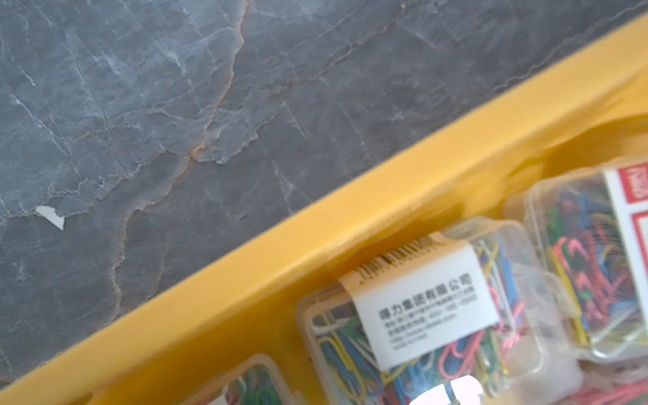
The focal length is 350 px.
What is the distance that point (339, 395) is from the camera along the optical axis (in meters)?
0.100

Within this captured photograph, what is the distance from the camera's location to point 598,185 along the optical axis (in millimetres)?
119

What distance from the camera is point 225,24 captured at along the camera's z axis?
0.478 feet

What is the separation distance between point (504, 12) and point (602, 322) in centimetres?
11.2

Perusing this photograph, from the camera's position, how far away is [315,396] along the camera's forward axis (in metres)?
0.116

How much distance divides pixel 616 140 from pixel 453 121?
0.160ft

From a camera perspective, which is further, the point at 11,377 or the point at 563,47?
the point at 563,47

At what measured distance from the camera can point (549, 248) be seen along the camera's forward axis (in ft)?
0.380

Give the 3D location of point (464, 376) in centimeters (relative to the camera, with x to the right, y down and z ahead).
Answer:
(3.9, 4.8, 10.6)

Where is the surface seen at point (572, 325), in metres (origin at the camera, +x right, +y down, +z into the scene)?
(0.069, 0.034, 0.112)

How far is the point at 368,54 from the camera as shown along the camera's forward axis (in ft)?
0.493

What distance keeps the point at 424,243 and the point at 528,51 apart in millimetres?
89

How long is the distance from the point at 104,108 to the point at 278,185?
7.8cm

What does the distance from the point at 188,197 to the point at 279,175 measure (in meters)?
0.037

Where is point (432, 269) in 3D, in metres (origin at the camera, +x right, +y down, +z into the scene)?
(0.030, 0.019, 0.108)

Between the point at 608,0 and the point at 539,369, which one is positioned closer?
the point at 539,369

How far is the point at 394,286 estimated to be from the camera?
4.17 inches

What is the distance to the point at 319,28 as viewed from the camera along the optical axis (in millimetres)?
150

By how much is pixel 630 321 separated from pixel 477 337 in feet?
0.135

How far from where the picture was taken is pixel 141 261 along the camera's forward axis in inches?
4.87
